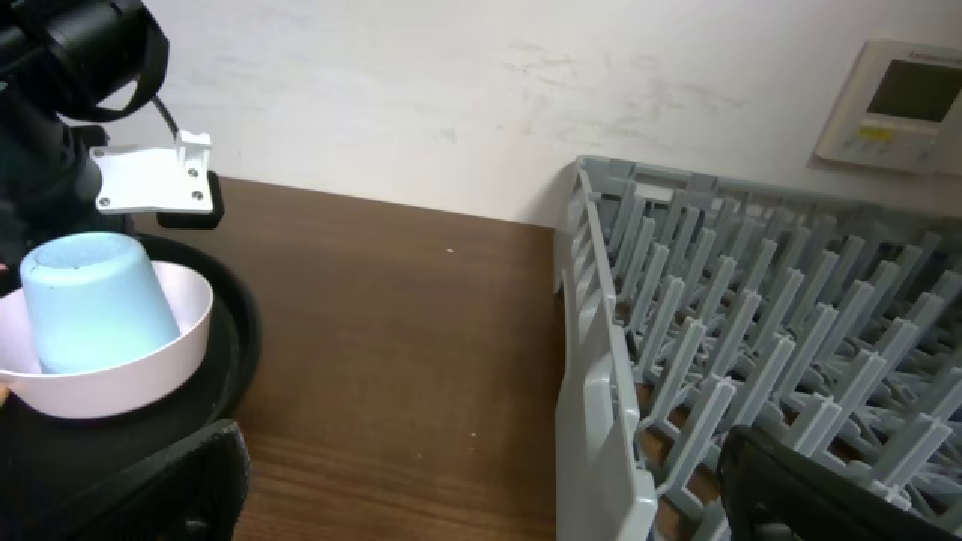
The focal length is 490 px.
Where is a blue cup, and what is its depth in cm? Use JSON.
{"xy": [98, 308], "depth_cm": 25.8}
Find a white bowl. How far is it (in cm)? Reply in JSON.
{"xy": [101, 392], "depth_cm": 26.3}
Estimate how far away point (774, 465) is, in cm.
7.7
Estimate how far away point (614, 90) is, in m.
0.538
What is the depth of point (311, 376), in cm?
34.5
